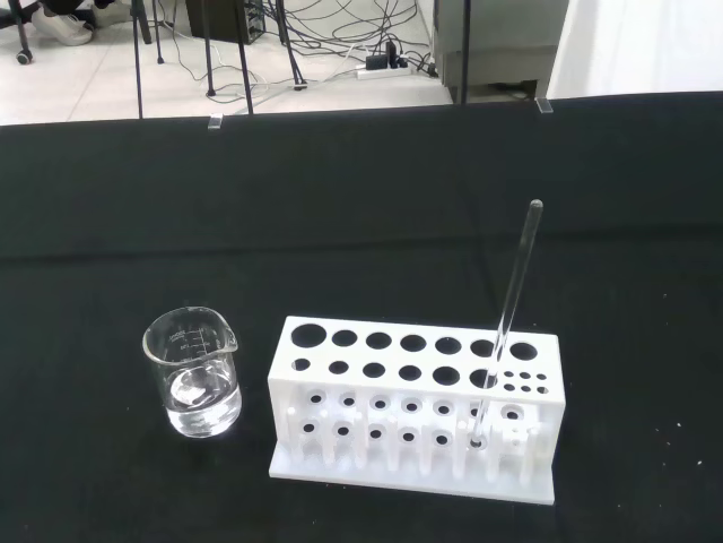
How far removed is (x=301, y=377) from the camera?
0.539 meters

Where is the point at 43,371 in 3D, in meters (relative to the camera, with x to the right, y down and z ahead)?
(-0.308, 0.095, 0.668)

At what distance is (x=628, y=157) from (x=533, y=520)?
1.878 ft

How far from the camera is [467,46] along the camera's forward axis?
2.282 meters

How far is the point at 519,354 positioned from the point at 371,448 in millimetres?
147

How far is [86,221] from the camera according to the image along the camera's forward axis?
0.855 m

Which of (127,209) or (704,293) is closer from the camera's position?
(704,293)

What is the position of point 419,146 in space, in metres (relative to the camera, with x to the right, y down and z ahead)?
(0.077, -0.178, 0.974)

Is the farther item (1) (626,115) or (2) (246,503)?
(1) (626,115)

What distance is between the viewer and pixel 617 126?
3.287 ft

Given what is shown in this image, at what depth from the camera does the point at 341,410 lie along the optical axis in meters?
0.554

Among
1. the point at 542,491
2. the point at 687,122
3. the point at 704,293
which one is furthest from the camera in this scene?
the point at 687,122

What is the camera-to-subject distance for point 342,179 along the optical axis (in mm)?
913

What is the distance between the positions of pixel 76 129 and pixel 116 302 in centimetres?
41.7

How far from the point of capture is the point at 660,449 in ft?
1.911

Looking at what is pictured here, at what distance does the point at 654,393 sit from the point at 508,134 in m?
0.480

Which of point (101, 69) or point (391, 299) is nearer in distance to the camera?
point (391, 299)

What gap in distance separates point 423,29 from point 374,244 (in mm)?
2614

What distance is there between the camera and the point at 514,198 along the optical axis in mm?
869

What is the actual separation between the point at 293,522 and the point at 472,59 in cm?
219.6

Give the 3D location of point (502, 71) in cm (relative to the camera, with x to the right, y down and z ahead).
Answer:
(49.5, -72.6, 250.5)

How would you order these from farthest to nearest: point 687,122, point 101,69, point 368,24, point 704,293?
1. point 368,24
2. point 101,69
3. point 687,122
4. point 704,293

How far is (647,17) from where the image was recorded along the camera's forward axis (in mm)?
1507
